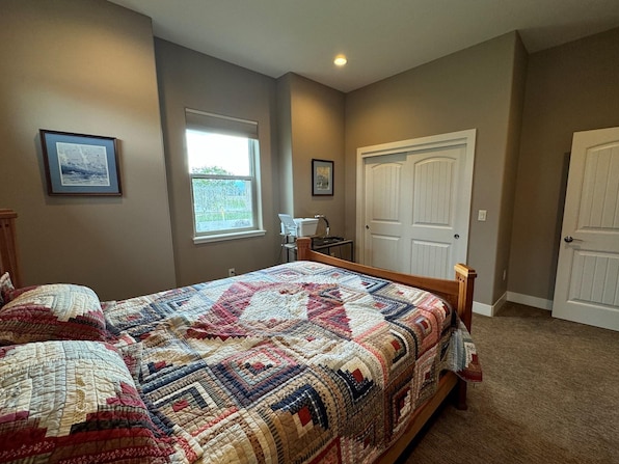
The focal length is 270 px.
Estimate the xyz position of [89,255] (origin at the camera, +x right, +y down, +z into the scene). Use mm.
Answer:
(-1823, 200, 2245)

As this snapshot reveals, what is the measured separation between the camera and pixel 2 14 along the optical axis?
1.83m

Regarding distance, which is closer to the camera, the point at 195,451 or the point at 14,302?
the point at 195,451

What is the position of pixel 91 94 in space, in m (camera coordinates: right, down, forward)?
(-1.74, -1.10, 2.17)

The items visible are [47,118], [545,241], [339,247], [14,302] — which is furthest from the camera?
[339,247]

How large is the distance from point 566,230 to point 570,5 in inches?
78.0

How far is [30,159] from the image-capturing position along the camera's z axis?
199cm

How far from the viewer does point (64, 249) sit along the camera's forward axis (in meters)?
2.15

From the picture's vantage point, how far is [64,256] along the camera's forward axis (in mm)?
2154

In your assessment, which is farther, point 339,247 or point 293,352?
point 339,247

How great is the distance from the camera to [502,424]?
60.1 inches

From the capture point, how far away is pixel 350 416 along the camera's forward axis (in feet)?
3.03

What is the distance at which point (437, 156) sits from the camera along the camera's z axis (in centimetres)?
321

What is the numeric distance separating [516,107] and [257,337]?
340 cm

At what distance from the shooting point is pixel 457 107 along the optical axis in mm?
2925

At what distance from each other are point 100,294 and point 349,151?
3487 millimetres

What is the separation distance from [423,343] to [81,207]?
2666 mm

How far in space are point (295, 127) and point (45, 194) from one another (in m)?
2.56

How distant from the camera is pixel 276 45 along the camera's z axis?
277 centimetres

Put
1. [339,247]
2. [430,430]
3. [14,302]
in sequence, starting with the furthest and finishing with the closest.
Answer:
[339,247]
[430,430]
[14,302]

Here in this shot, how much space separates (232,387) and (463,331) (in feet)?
4.31

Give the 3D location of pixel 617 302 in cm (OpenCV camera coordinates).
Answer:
(292, 67, 246)

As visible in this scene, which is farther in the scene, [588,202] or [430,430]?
[588,202]
